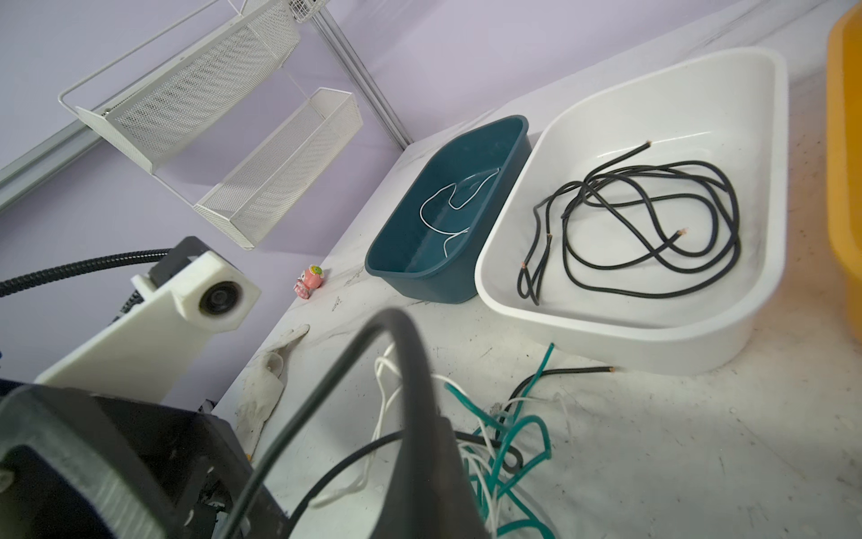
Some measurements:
### Project the fingertip-to-white bin at (707,107) vector onto the approach axis: how long is it?
Approximately 21.5 cm.

### Along the line the hand is pointing, how far ahead of the fingertips does the dark teal bin at (405,257) lie?
The dark teal bin at (405,257): 31.5 cm.

### Before grasping, in my camera's picture, do I need to go up or down to point straight at the white bin at (707,107)?
Head up to aim at the white bin at (707,107).

### Which side of the fingers is the dark teal bin at (405,257) on, and how far over?
For the dark teal bin at (405,257): 2.4 cm to the left.

### Which way should I jog the tool to line it up with the white bin at (707,107), left or right?
Confirmed: right.

